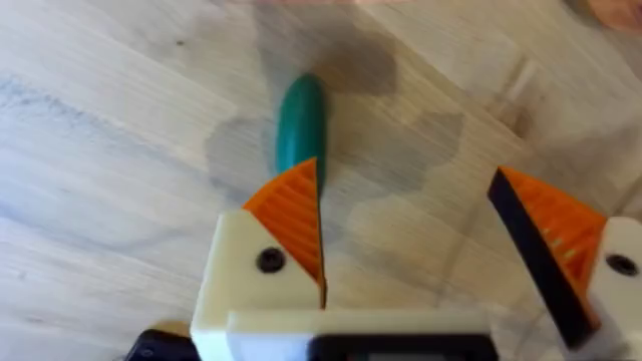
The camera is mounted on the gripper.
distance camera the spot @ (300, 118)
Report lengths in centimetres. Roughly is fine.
approximately 22 cm
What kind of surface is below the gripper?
A light wooden surface
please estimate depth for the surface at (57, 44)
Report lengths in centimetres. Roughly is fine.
approximately 20 cm
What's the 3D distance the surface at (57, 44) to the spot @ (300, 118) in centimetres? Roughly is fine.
approximately 14 cm
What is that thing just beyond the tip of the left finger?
It is a smooth, dark green, elongated object with a rounded end, though exactly what it is isn't clear.
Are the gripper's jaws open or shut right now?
The gripper is open, with a wide gap between its two fingers.
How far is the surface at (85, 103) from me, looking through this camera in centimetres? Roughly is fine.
approximately 22 cm
